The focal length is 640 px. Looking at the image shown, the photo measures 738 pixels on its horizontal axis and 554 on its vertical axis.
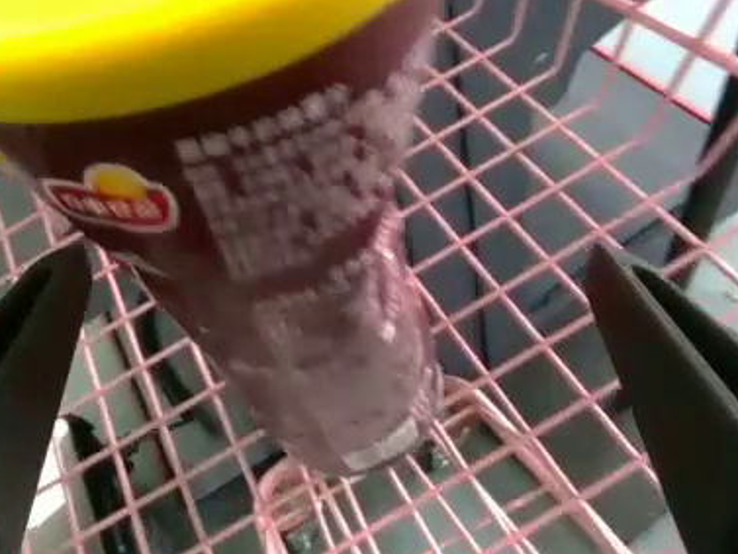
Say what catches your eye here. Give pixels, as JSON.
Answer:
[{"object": "can", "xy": [288, 210]}]

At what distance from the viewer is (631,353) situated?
4.33 inches

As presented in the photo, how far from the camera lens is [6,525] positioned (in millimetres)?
79

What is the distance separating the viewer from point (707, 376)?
0.296 feet

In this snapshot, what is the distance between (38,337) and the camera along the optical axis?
9.2 centimetres

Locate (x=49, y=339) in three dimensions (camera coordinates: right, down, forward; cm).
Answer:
(-5.1, 1.0, 9.7)

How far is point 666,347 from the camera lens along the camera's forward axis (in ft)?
0.323

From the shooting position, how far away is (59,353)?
102 mm

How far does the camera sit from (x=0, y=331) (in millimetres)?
88

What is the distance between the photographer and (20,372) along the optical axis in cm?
8.4
